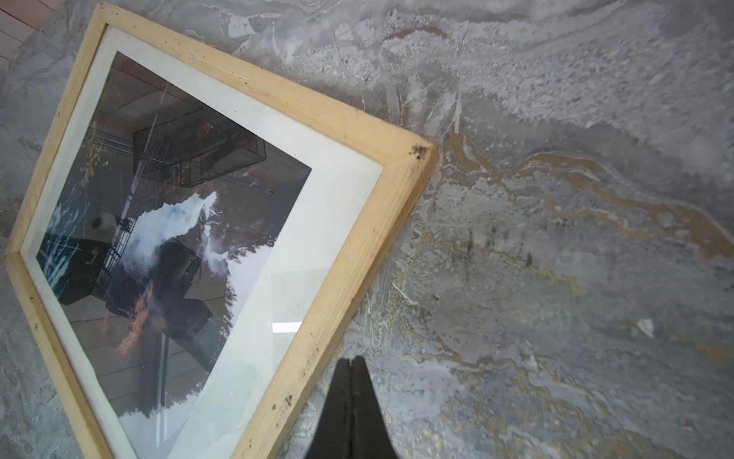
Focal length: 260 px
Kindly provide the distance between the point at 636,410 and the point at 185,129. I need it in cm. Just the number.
32.2
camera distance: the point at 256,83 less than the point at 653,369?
no
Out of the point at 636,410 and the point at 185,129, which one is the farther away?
point at 185,129
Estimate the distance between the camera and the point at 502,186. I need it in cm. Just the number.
13.4
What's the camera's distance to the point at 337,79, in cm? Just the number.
17.9
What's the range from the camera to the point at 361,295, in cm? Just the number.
15.2
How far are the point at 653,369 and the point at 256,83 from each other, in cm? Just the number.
26.2
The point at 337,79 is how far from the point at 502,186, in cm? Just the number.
12.5
